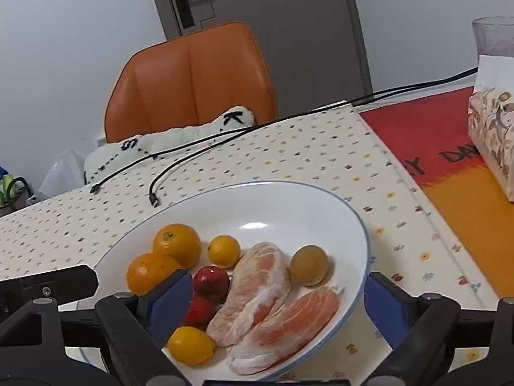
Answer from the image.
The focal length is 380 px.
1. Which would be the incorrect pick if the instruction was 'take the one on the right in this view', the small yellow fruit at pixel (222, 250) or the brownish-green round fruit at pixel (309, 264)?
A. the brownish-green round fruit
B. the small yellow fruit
B. the small yellow fruit
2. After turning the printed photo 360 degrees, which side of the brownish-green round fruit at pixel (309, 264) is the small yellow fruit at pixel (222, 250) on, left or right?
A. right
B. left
B. left
